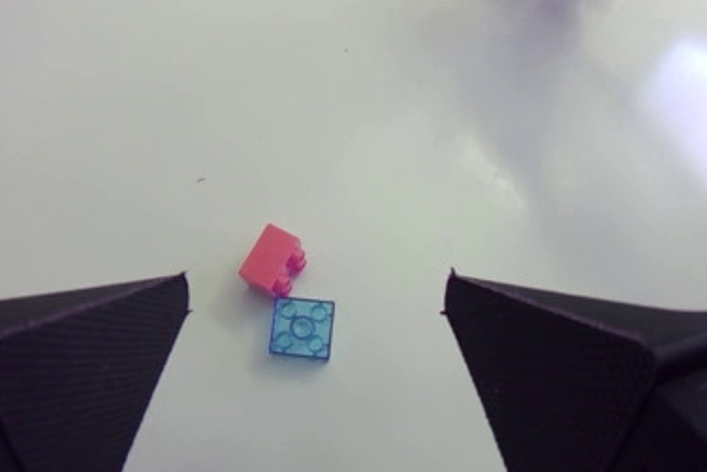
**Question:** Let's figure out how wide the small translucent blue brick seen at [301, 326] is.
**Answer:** Approx. 1.2 in

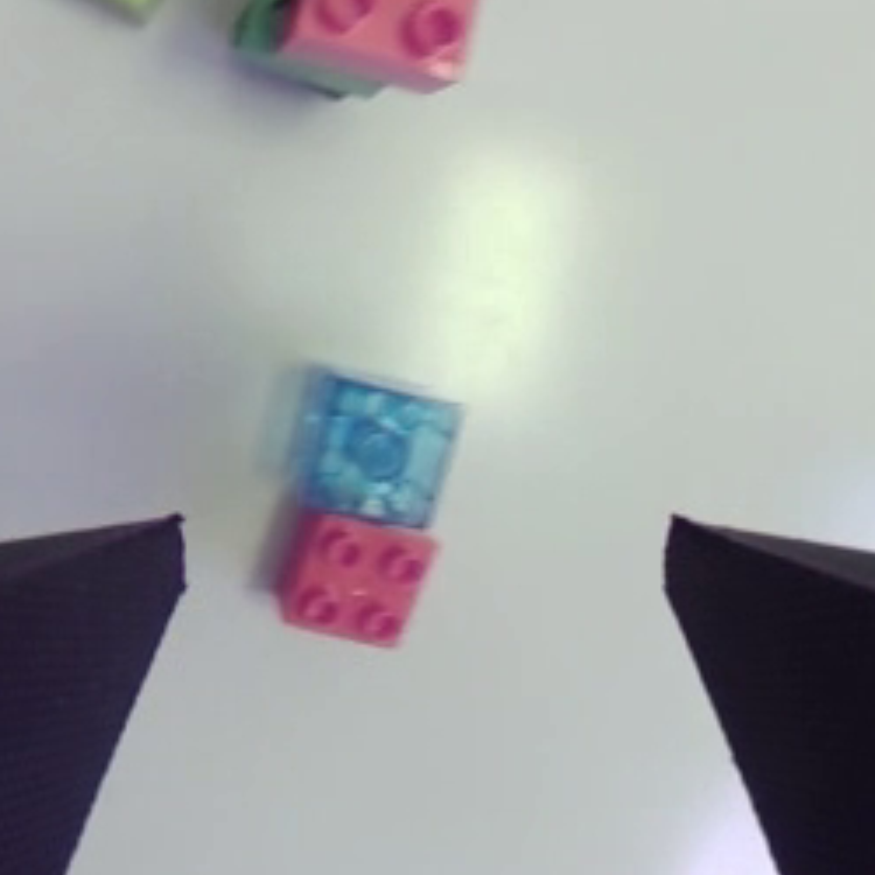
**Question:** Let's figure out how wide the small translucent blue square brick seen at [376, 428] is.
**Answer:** Approx. 1.3 in

